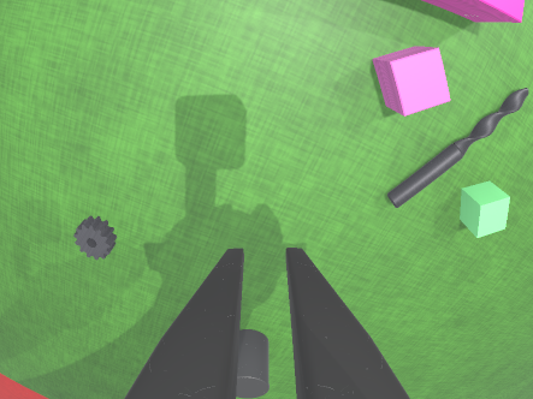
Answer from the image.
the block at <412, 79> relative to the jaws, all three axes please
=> Right: 0.079 metres, up: 0.060 metres and forward: 0.068 metres
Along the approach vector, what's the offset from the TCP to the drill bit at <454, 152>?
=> 0.090 metres
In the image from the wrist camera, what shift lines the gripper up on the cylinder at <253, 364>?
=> Left: 0.009 metres and down: 0.163 metres
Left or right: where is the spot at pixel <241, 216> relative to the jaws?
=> Left
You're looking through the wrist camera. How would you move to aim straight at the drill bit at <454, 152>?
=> Right: 0.129 metres and up: 0.014 metres
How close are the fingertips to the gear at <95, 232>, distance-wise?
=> 0.161 metres
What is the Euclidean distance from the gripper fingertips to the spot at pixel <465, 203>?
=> 0.183 metres
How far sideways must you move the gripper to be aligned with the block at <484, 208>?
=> Right: 0.155 metres
